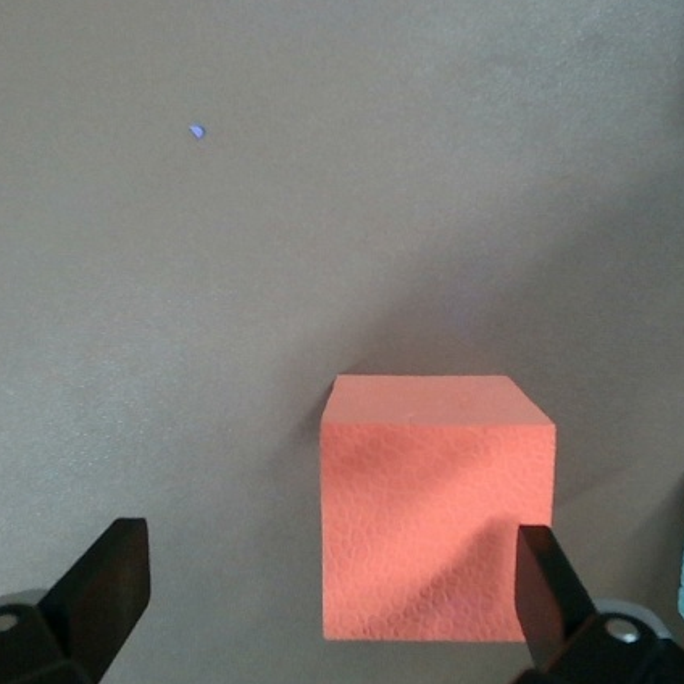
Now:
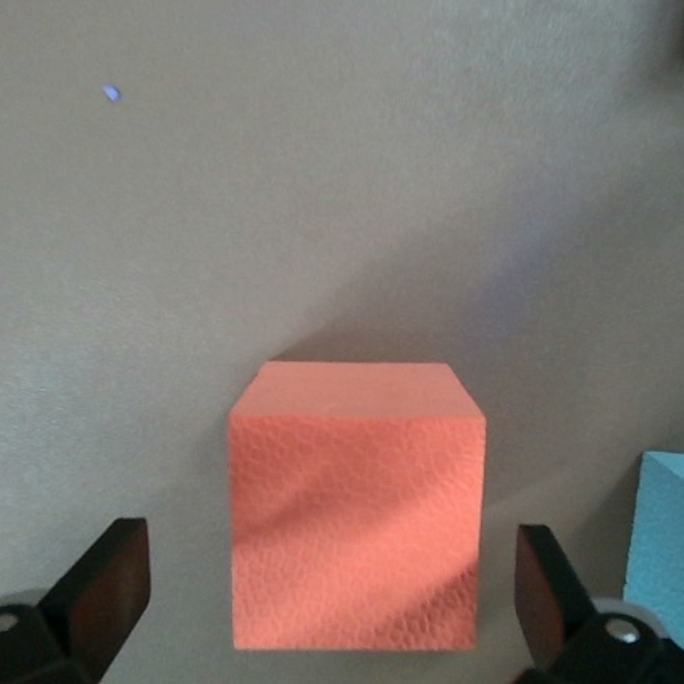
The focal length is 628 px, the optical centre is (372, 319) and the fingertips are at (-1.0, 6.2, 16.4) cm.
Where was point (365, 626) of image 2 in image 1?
[444, 619]
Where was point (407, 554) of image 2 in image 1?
[482, 551]
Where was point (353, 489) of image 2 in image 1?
[434, 491]
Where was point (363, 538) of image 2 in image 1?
[443, 536]
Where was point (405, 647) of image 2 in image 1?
[482, 639]
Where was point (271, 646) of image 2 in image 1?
[357, 636]
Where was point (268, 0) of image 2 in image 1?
[340, 44]
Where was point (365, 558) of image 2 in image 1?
[444, 556]
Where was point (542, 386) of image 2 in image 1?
[598, 396]
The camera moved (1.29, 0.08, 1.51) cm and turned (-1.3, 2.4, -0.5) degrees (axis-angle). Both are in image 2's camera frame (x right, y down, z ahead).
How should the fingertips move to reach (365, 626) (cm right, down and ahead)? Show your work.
In image 1: (444, 619)
Lens distortion: small
Without the rotation = (444, 619) rotated by (1.3, -2.4, 0.5) degrees = (414, 601)
Parallax in x = 414 - 365 = 49 px
Pixels from centre = 414 - 372 = 42 px
Depth = (focal length * move right - pixels from centre * move ahead) / parallax = (628 * 1.29 - 42 * 1.51) / 49 = (810.12 - 63.42) / 49 = 746.7 / 49 = 15.2 cm
Right of the camera = (x - centre x) * depth / focal length = (365 - 372) * 15.2 / 628 = -0.2 cm
Down from the camera = (y - centre y) * depth / focal length = (626 - 319) * 15.2 / 628 = 7.4 cm
Offset = (right, down, depth) - fingertips = (-0.2, 7.4, 15.2) - (-1.0, 6.2, 16.4) = (0.8, 1.2, -1.2) cm
Would closing now pinch that exact spot? maybe
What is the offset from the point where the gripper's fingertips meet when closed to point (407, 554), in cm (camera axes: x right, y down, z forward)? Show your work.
In image 1: (482, 551)
Lens distortion: small
Without the rotation = (482, 551) rotated by (1.3, -2.4, 0.5) degrees = (452, 534)
Parallax in x = 452 - 407 = 45 px
Pixels from centre = 452 - 372 = 80 px
Depth = (focal length * move right - pixels from centre * move ahead) / parallax = (628 * 1.29 - 80 * 1.51) / 45 = (810.12 - 120.8) / 45 = 689.32 / 45 = 15.3 cm
Right of the camera = (x - centre x) * depth / focal length = (407 - 372) * 15.3 / 628 = 0.9 cm
Down from the camera = (y - centre y) * depth / focal length = (554 - 319) * 15.3 / 628 = 5.7 cm
Offset = (right, down, depth) - fingertips = (0.9, 5.7, 15.3) - (-1.0, 6.2, 16.4) = (1.9, -0.5, -1.1) cm
Would closing now pinch that exact spot? yes
